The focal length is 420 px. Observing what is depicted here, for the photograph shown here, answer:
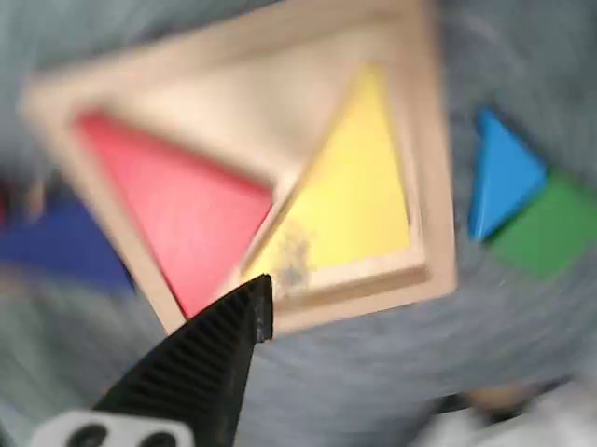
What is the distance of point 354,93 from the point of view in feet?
0.46

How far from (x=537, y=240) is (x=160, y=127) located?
0.15 meters

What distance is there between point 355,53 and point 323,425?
208 millimetres

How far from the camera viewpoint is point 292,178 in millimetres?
157

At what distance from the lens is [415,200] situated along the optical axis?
16.4cm

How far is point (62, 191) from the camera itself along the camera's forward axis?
0.16m

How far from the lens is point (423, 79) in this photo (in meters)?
0.14

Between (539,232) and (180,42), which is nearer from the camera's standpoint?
(180,42)

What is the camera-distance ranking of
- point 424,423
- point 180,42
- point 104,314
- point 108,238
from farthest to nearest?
point 424,423, point 104,314, point 108,238, point 180,42

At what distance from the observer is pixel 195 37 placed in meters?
0.12

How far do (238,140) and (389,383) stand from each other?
0.16 metres

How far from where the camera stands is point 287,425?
9.82 inches

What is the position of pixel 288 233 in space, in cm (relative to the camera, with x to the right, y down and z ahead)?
(-0.2, 0.6, 17.1)

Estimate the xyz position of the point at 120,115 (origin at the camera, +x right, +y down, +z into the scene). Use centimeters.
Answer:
(-5.9, -3.5, 14.5)

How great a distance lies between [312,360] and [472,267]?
9.3 centimetres

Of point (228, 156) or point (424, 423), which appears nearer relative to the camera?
point (228, 156)

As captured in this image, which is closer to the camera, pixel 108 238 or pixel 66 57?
pixel 66 57

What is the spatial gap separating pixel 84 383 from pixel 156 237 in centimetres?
11.1

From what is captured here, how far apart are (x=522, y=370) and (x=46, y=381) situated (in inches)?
9.80

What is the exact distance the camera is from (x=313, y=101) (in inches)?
5.53

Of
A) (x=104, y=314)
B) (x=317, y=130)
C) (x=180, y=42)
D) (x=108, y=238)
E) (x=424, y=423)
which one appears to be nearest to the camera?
(x=180, y=42)

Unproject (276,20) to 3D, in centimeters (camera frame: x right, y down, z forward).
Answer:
(-0.5, -5.6, 12.1)

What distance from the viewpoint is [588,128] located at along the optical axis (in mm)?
152
